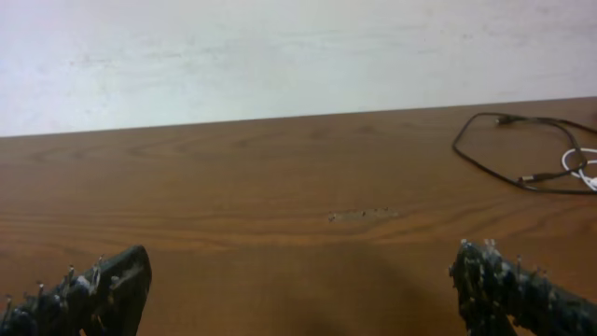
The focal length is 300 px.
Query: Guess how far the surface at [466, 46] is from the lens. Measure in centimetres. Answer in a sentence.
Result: Seen from the camera, the surface at [466, 46] lies at a depth of 54.4 centimetres.
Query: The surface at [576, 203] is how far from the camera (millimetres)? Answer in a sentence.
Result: Along the camera's viewing axis, the surface at [576, 203] is 341 millimetres out.
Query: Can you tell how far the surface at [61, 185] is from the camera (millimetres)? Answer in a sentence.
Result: Relative to the camera, the surface at [61, 185] sits at a depth of 473 millimetres.
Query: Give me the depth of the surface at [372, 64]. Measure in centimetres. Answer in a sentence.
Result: The camera sees the surface at [372, 64] at a depth of 56.5 centimetres.
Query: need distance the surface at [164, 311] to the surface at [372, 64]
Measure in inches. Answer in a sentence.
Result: The vector from the surface at [164, 311] to the surface at [372, 64] has a length of 20.0 inches.
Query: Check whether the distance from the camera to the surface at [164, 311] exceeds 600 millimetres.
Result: no
